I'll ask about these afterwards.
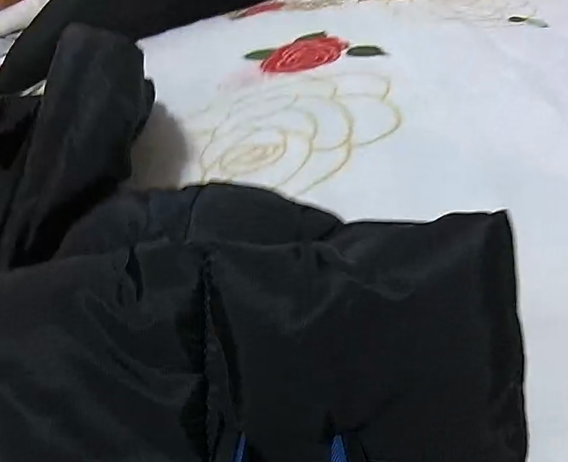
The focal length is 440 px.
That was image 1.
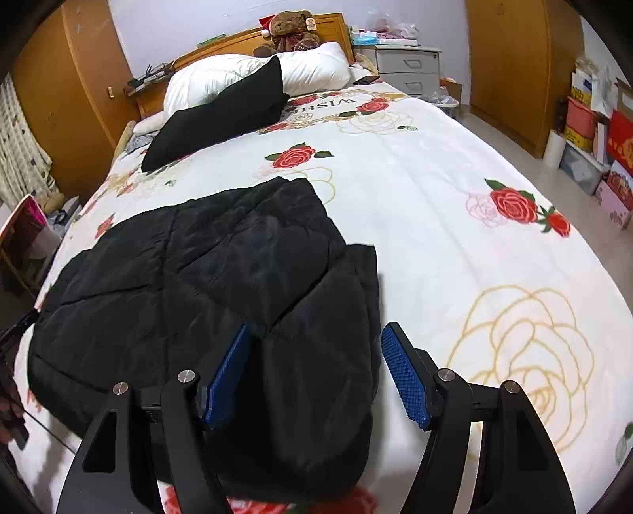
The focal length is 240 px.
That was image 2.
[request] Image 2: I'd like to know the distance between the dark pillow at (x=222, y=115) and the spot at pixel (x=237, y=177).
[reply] 33.6 centimeters
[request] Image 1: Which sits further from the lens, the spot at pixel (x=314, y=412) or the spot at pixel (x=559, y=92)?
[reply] the spot at pixel (x=559, y=92)
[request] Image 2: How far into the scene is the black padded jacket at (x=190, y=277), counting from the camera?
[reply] 16.1 centimeters
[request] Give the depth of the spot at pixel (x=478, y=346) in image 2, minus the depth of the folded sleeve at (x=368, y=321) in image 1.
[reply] 3.7 centimeters
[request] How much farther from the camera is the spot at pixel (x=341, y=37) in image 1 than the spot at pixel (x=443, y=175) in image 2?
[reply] 10.8 centimeters
